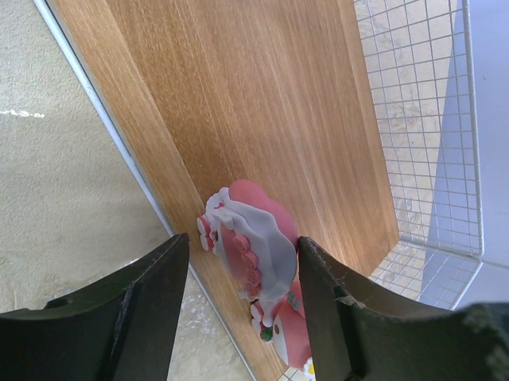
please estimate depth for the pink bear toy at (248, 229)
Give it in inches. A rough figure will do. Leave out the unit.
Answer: 5
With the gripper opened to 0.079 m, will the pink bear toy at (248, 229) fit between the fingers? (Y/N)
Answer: Y.
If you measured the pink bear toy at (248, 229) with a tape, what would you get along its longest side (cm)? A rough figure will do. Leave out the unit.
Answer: 5
